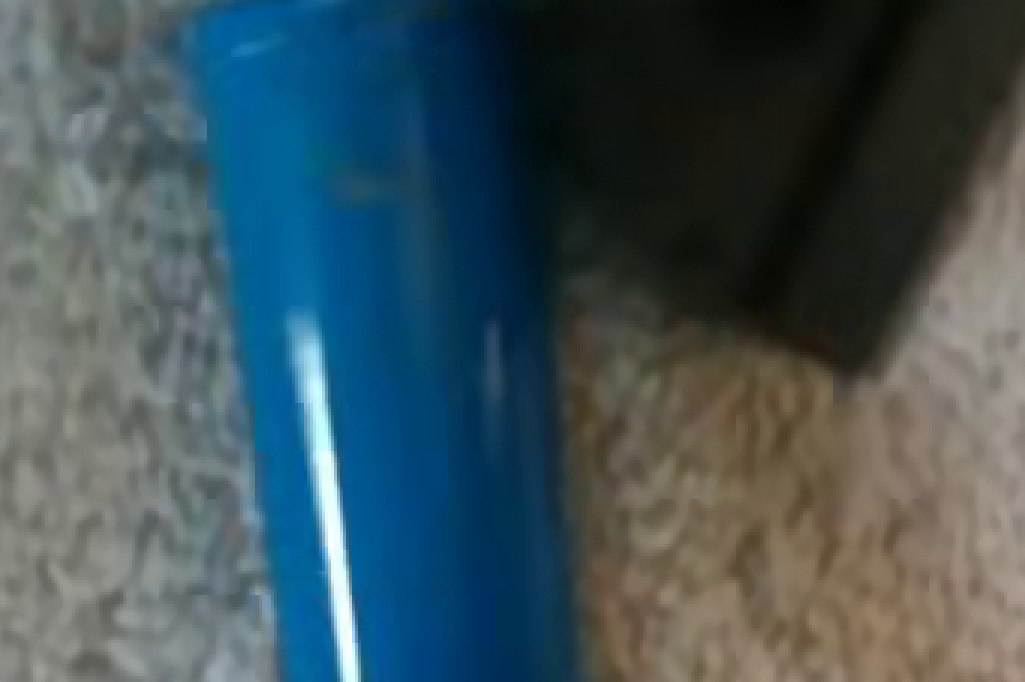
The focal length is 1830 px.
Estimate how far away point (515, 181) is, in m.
0.086
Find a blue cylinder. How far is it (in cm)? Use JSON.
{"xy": [362, 100], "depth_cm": 8.2}
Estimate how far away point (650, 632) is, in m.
0.111
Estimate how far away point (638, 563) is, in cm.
11.0
